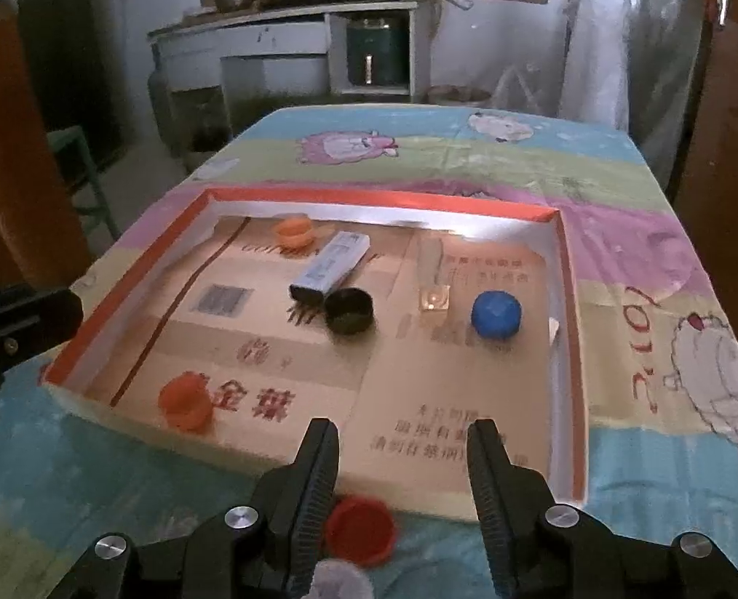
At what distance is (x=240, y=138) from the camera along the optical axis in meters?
0.572

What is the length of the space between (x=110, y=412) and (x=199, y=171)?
0.363 meters

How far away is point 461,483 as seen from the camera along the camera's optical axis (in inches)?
7.65

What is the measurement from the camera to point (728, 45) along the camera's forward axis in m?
0.605

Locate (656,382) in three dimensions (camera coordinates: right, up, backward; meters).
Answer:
(0.170, -0.049, -0.224)

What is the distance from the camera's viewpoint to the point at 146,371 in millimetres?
260

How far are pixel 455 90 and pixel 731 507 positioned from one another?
2024 mm

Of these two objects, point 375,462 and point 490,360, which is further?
point 490,360

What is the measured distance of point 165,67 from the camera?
1732 millimetres

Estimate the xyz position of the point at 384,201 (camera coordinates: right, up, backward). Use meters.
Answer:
(0.012, 0.076, -0.344)

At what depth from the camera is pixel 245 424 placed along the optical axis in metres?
0.228

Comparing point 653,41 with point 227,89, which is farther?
point 227,89

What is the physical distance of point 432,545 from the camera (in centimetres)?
17.3

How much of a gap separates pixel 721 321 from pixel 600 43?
121.6 centimetres

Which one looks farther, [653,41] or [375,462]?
[653,41]

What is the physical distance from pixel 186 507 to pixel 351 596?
3.74 inches

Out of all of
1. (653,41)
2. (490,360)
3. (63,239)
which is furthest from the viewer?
(653,41)

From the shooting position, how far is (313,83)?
187.3cm

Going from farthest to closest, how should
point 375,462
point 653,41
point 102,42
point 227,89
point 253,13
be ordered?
point 102,42 > point 227,89 > point 253,13 > point 653,41 > point 375,462

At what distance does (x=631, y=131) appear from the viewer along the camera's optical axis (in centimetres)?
134.6

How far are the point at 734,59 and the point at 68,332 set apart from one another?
42.64 inches

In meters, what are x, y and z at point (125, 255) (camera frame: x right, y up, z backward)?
(-0.222, 0.041, -0.366)

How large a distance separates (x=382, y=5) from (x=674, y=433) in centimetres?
161.7
